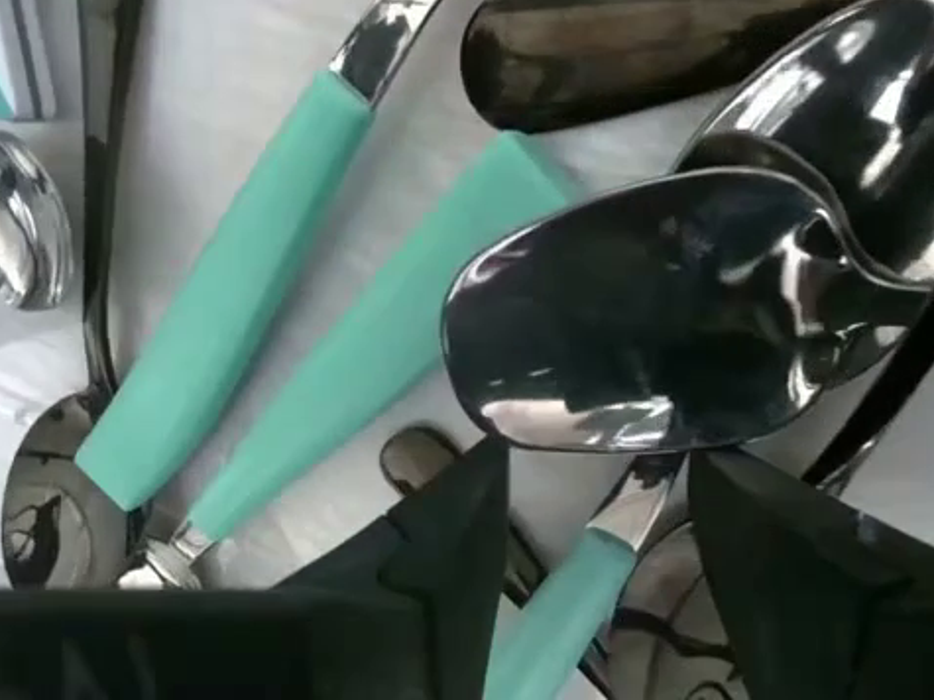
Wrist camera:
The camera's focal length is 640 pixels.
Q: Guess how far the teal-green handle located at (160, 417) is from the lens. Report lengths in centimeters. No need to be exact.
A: That's 12 cm.
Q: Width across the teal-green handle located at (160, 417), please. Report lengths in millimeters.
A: That'd be about 15 mm.
